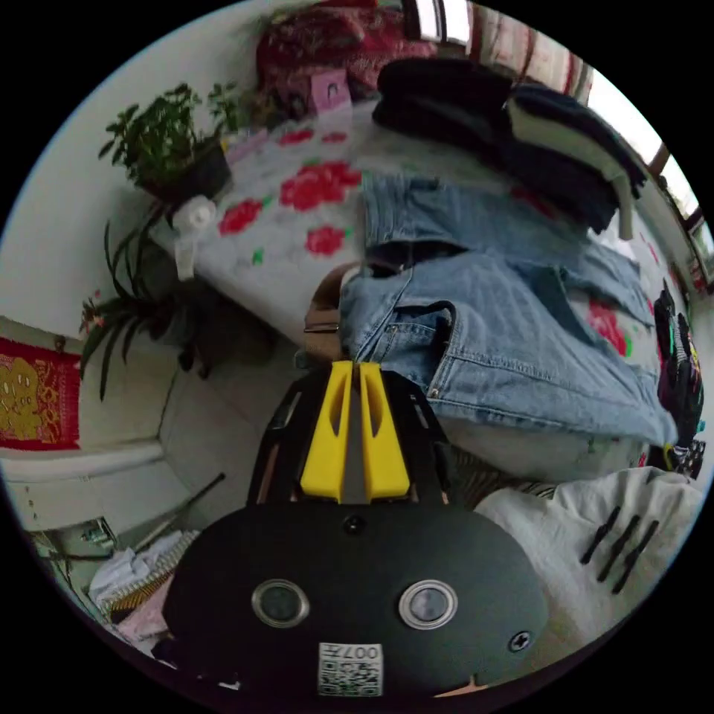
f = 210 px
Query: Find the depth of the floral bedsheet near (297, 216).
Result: About 32.1 centimeters
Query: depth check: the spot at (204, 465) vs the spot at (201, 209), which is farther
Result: The spot at (204, 465)
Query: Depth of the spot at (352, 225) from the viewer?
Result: About 30.6 centimeters
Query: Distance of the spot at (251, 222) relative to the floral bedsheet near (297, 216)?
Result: About 10.6 centimeters
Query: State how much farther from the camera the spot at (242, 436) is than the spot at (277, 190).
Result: About 66.1 centimeters
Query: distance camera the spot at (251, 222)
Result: About 33.1 centimeters
